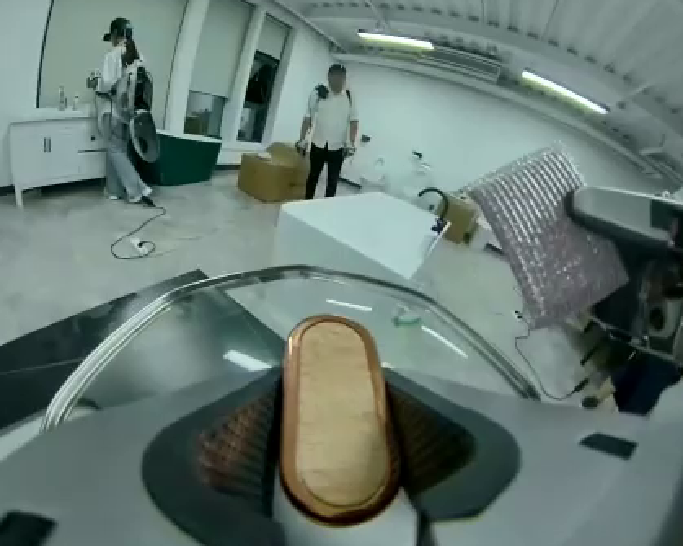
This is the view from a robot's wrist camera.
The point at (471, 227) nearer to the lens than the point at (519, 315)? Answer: no
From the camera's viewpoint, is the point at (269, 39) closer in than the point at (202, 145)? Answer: no
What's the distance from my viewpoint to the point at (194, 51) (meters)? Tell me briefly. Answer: About 2.01 m.
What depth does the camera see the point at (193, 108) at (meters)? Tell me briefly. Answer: The camera is 2.63 m from the point at (193, 108).
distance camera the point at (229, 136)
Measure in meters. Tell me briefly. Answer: Depth: 3.23 m.
